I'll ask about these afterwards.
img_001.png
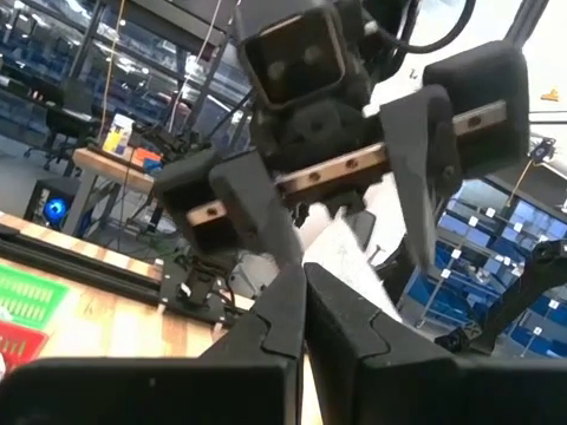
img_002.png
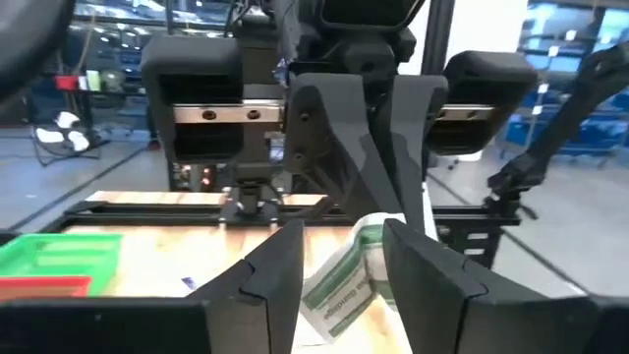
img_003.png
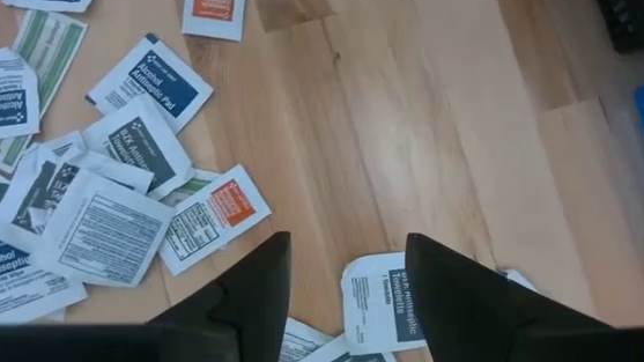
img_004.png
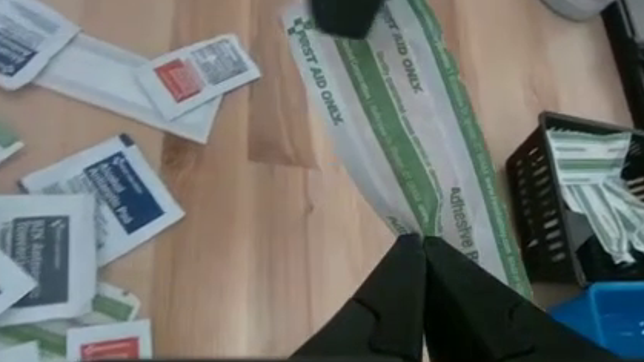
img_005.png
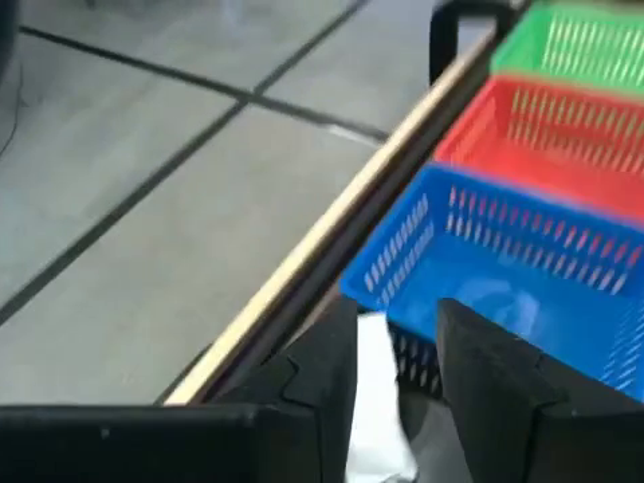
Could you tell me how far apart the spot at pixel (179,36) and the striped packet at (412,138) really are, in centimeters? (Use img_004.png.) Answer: 21.1 centimeters
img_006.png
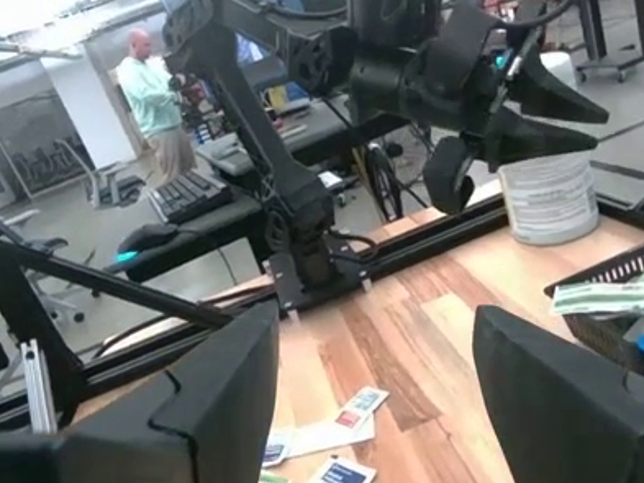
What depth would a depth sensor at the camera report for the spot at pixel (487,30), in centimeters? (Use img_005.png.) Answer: 44.7 centimeters
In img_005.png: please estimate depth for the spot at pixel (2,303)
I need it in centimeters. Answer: 164.6 centimeters
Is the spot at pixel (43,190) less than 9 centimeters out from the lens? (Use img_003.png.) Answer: no
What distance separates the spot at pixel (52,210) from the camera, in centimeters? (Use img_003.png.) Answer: 17.8 centimeters
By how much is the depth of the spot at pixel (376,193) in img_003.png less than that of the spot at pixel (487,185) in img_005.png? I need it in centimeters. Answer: 6.2 centimeters
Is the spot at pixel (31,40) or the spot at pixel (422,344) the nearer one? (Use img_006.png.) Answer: the spot at pixel (422,344)
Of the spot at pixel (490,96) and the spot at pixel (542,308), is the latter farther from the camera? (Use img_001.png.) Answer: yes
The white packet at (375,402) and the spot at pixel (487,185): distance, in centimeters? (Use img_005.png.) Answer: 14.7 centimeters
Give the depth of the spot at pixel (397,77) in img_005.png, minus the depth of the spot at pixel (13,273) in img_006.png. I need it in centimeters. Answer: 133.0 centimeters
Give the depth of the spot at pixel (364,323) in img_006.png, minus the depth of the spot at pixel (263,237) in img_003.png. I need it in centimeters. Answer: 44.1 centimeters
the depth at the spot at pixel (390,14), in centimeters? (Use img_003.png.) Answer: 21.0 centimeters
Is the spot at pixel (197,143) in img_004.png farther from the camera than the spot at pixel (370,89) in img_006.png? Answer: no
